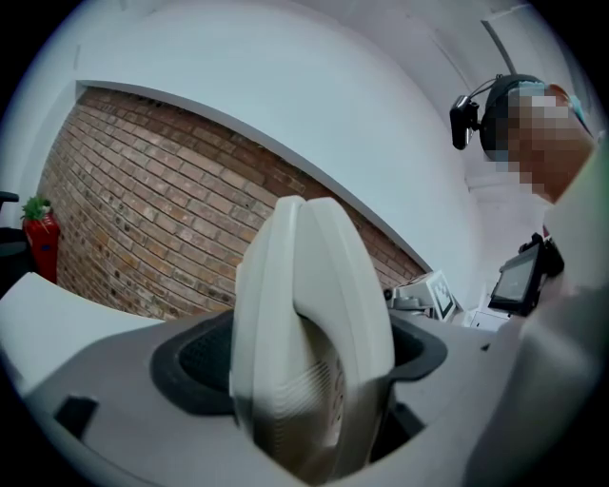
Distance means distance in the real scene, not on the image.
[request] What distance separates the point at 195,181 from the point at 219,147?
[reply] About 174 millimetres.
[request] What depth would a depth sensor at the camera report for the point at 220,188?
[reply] About 516 millimetres.
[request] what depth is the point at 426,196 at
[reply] About 756 millimetres.
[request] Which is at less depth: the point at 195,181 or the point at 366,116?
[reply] The point at 195,181.
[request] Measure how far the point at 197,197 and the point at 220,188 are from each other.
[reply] About 101 millimetres.
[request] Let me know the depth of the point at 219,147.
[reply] About 494 millimetres.
